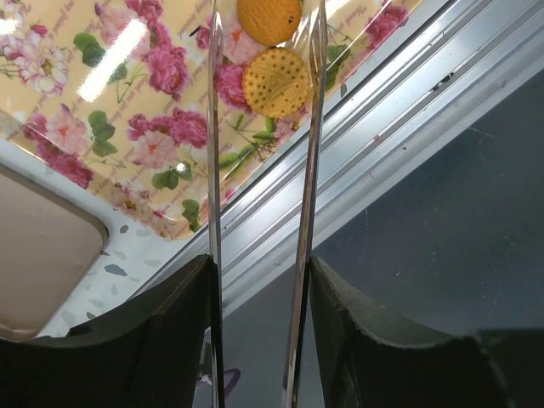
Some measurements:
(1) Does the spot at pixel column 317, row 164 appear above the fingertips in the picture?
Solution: Yes
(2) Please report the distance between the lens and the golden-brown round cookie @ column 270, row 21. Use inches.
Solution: Roughly 8.5 inches
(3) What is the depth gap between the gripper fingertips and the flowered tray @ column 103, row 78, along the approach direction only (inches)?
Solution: Roughly 5.6 inches
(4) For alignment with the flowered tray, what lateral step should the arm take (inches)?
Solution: Left by 4.5 inches
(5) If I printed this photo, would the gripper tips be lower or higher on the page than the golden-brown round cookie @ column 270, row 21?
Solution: Lower
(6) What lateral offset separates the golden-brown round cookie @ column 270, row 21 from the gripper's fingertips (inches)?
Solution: Right by 0.2 inches
